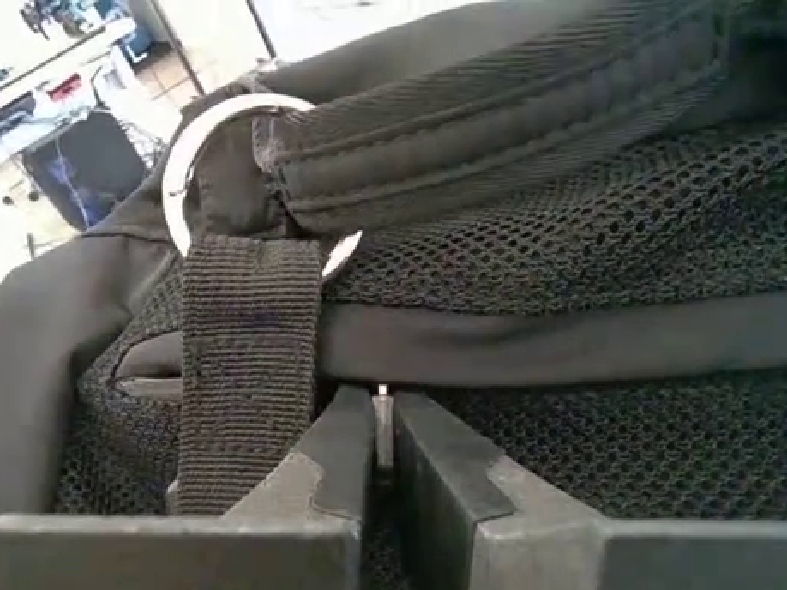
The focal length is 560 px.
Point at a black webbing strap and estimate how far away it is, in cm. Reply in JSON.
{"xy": [251, 302], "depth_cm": 12.1}
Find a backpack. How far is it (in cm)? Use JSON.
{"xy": [422, 371], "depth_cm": 11.6}
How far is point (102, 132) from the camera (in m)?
2.85
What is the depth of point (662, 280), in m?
0.12
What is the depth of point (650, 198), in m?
0.12
